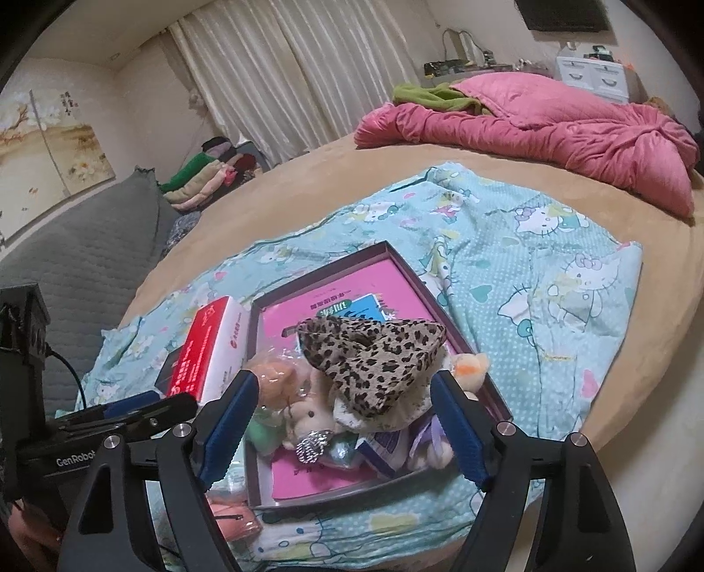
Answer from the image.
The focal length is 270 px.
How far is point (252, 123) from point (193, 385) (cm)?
283
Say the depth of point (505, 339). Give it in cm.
23
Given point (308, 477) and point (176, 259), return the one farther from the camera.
point (176, 259)
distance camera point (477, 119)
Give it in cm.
60
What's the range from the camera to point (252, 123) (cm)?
220
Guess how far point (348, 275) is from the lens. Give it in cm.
41
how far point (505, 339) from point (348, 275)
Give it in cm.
24
